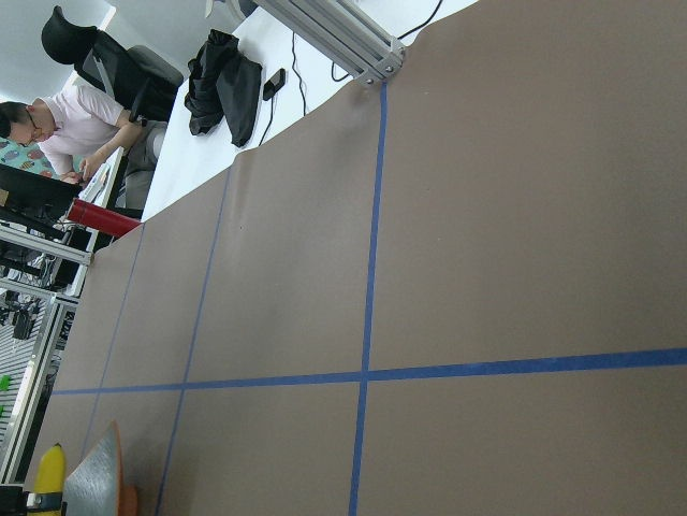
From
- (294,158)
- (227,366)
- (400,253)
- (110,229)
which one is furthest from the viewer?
(110,229)

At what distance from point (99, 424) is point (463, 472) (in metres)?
0.87

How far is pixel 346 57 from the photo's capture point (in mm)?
600

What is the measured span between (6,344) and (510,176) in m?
2.50

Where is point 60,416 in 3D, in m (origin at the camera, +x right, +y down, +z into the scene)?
(-0.691, 0.391, 1.205)

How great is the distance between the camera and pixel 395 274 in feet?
1.65

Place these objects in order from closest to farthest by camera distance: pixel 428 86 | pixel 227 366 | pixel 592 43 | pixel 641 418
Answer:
pixel 641 418 → pixel 592 43 → pixel 428 86 → pixel 227 366

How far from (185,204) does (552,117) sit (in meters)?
0.79

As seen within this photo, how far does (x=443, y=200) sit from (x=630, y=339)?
216 mm

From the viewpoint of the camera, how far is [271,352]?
626mm

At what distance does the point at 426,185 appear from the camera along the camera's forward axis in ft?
1.68

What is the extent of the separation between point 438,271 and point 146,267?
810 millimetres

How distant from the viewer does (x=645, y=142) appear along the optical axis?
35.7 centimetres

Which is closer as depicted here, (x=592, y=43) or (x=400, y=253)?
(x=592, y=43)

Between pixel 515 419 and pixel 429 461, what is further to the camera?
pixel 429 461

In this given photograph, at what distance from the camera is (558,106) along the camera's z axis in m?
0.42

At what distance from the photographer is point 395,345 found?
1.552 feet

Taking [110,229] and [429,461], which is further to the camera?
[110,229]

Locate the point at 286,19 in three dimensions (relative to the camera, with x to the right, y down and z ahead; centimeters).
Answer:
(-6.4, -26.3, 55.1)

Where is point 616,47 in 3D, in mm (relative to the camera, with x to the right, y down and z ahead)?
(221, -168, 399)

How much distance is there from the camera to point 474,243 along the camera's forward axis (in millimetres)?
443

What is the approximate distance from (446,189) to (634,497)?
295 millimetres

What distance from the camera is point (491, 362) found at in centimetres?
39.4
